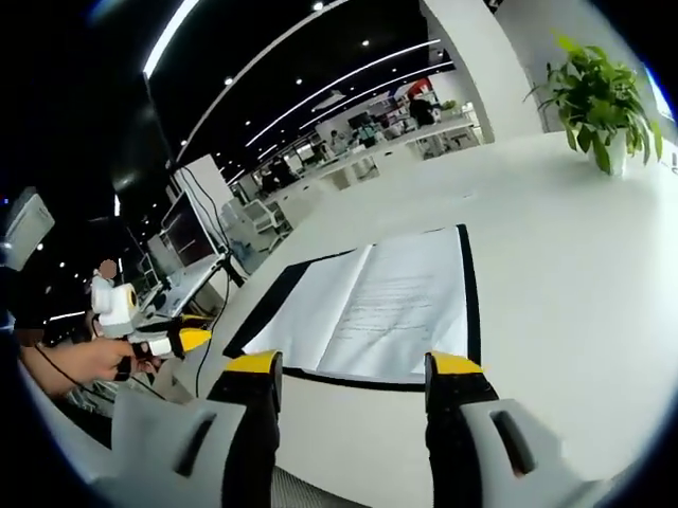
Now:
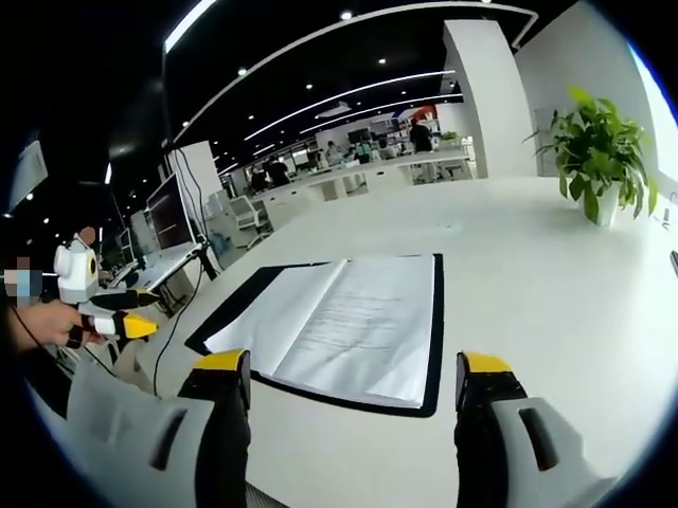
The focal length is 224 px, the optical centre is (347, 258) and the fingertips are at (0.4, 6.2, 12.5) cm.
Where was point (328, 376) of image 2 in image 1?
[371, 362]
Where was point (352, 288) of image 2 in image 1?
[382, 271]
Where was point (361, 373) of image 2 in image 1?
[404, 354]
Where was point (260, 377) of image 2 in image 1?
[303, 373]
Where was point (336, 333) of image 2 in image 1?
[373, 318]
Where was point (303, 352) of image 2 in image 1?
[343, 342]
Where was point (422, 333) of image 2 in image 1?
[457, 306]
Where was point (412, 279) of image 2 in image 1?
[440, 254]
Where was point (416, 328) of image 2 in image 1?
[451, 302]
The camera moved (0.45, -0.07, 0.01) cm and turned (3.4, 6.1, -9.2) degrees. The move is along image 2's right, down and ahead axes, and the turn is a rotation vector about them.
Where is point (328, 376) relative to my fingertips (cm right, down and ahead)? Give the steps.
Match in image 1: (371, 362)
Lens distortion: small
Corrected for the turn = (371, 362) rotated by (-3.4, -6.1, 9.2) degrees = (329, 379)
Parallax in y = 379 − 376 = 3 px, too small to triangulate
Depth ≈ 23.3 cm
Right of the camera ≈ -2.2 cm
Down from the camera ≈ 13.6 cm
Offset = (right, down, depth) − fingertips = (-2.2, 13.6, 23.3) − (0.4, 6.2, 12.5) = (-2.6, 7.4, 10.8) cm
Would the fingertips close on that exact spot? no
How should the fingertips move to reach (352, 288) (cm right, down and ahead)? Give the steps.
Match in image 1: (382, 271)
Lens distortion: small
Corrected for the turn = (382, 271) rotated by (-3.4, -6.1, 9.2) degrees = (355, 288)
Parallax in x = 355 − 352 = 3 px, too small to triangulate
Depth ≈ 38.4 cm
Right of the camera = (x − centre x) × depth ÷ focal length = (352 − 347) × 38.4 ÷ 224 = 0.9 cm
Down from the camera = (y − centre y) × depth ÷ focal length = (288 − 258) × 38.4 ÷ 224 = 5.1 cm
Offset = (right, down, depth) − fingertips = (0.9, 5.1, 38.4) − (0.4, 6.2, 12.5) = (0.5, -1.1, 25.9) cm
Would the fingertips close on that exact spot? no
